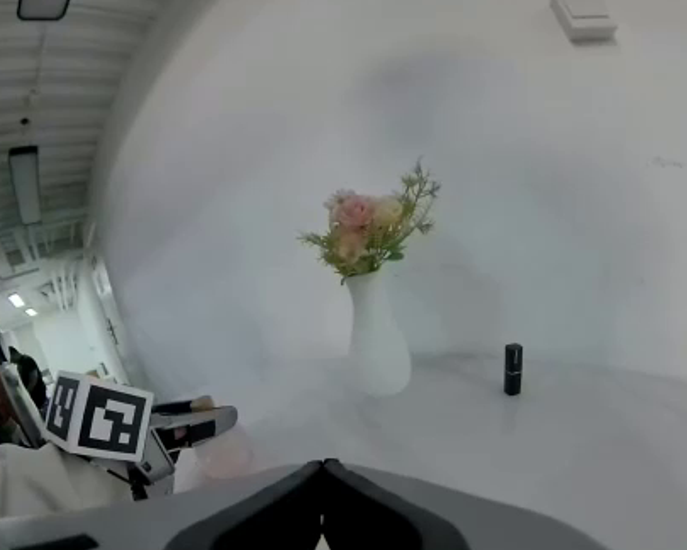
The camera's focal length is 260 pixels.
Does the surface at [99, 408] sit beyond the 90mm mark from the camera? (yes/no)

Yes

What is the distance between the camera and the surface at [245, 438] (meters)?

0.289m

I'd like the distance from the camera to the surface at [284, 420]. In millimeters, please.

365mm

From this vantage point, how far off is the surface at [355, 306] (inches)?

15.2in

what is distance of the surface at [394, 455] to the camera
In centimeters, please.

24.4cm

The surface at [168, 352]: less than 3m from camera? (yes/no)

Yes

